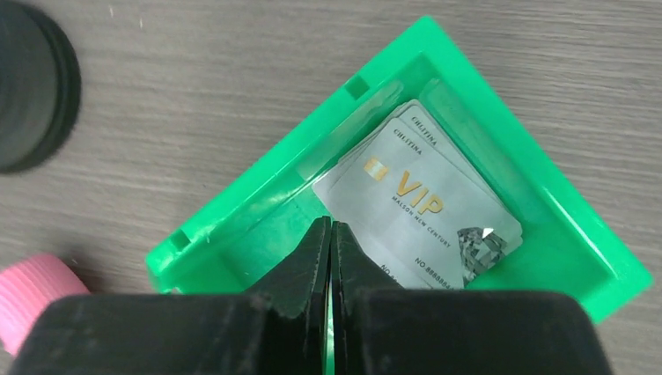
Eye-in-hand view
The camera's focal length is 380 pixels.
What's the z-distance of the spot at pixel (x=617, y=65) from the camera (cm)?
19.2 centimeters
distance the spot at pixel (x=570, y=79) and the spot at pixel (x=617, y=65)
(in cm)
2.4 centimeters
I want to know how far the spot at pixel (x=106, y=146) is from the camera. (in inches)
9.3 inches
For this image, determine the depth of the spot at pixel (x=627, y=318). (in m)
0.200 meters
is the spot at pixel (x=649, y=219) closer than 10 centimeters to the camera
no
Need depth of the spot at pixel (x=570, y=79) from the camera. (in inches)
7.7 inches
